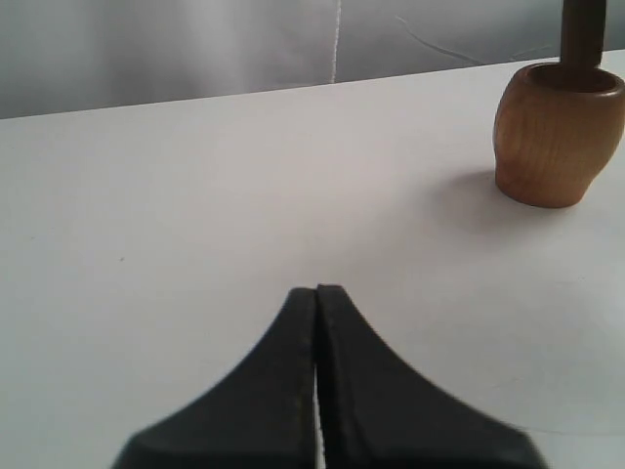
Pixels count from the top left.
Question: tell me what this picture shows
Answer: a mostly empty white surface with a brown wooden mortar near the top right and the dark, blurry tip of a gripper at the bottom.

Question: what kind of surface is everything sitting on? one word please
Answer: table

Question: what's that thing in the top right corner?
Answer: it's a brown wooden mortar with something dark standing up in it, likely a pestle.

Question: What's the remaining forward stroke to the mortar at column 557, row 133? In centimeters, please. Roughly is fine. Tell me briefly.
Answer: 25 cm.

